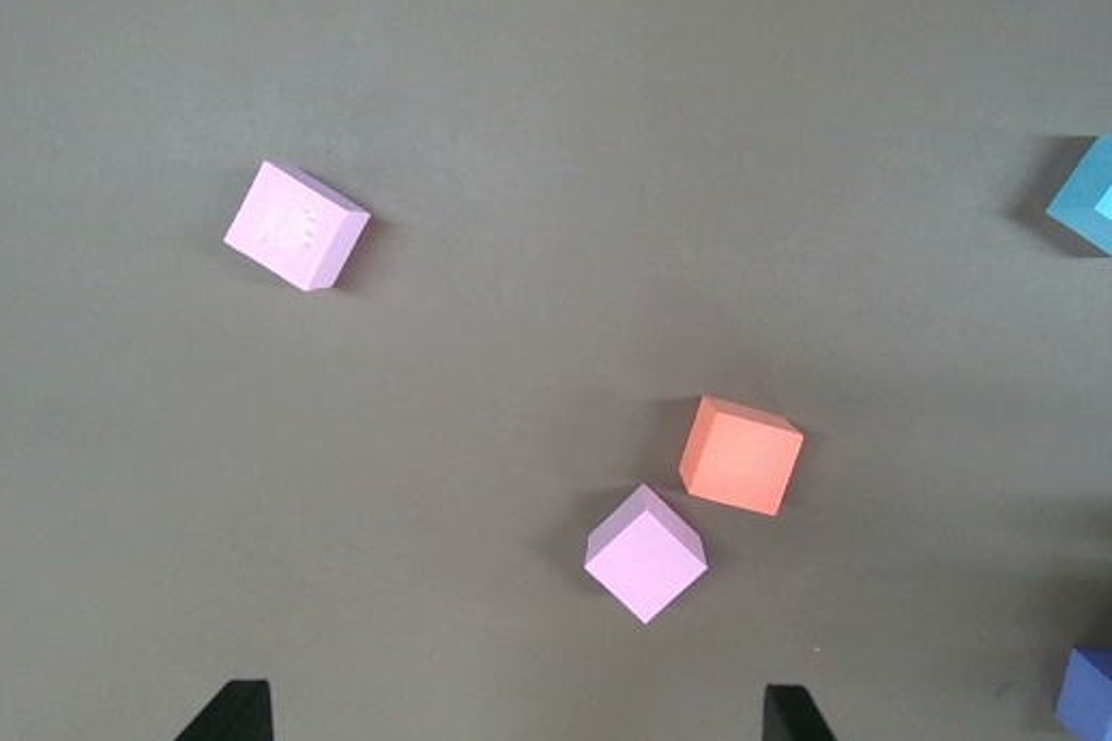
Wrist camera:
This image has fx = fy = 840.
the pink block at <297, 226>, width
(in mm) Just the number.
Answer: 72
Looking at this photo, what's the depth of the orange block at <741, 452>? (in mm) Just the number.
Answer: 556
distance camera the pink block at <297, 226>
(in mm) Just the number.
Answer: 535
